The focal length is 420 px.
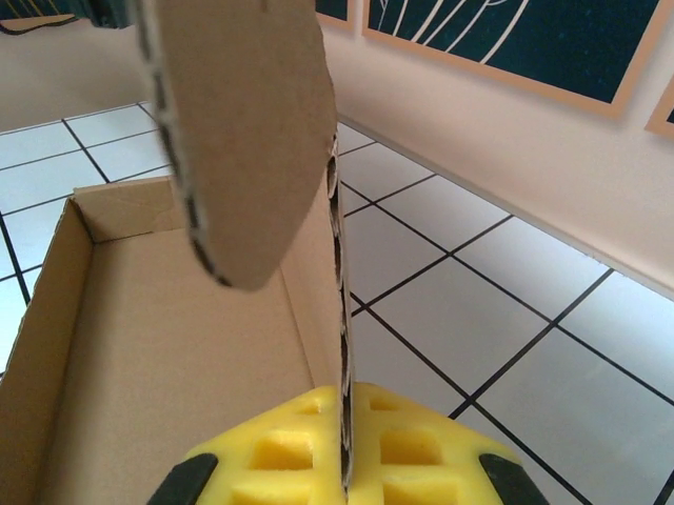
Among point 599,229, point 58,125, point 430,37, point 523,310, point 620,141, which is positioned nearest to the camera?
point 523,310

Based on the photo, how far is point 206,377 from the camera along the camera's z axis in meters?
0.265

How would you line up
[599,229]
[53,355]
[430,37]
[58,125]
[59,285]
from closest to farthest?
[53,355] < [59,285] < [599,229] < [430,37] < [58,125]

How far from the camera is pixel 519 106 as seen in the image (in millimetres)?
407

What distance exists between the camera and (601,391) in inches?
10.48

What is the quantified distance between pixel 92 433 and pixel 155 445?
39 millimetres

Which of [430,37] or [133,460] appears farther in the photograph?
[430,37]

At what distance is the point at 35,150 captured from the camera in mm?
493

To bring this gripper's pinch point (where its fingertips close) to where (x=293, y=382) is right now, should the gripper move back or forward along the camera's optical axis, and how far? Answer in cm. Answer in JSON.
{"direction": "forward", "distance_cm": 17.1}

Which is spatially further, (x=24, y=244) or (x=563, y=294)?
(x=24, y=244)

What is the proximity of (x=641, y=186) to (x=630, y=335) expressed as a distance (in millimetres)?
134

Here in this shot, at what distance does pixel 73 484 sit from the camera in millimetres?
216

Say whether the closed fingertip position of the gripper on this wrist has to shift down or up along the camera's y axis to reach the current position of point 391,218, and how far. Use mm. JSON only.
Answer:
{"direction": "up", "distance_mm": 72}

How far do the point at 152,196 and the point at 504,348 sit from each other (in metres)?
0.302

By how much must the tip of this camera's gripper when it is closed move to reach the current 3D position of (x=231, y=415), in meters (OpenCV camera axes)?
(-0.065, 0.060, 0.153)

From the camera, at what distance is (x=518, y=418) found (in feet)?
0.826

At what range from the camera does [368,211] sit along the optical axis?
0.411 meters

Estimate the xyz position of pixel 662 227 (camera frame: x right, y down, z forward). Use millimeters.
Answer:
(276, -25, 348)

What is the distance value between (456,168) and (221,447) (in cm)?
47.6

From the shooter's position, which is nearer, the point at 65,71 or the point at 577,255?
the point at 577,255

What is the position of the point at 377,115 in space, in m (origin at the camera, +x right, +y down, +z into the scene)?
(0.056, -0.193, 0.567)

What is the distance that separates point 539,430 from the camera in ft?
0.807

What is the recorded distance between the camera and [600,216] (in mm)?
384

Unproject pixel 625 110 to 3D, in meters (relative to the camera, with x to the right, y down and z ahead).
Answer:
(0.237, -0.120, 0.339)

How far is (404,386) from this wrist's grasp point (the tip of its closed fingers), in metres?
0.186

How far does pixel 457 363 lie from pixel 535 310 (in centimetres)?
8.6

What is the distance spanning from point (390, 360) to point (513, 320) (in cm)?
10.3
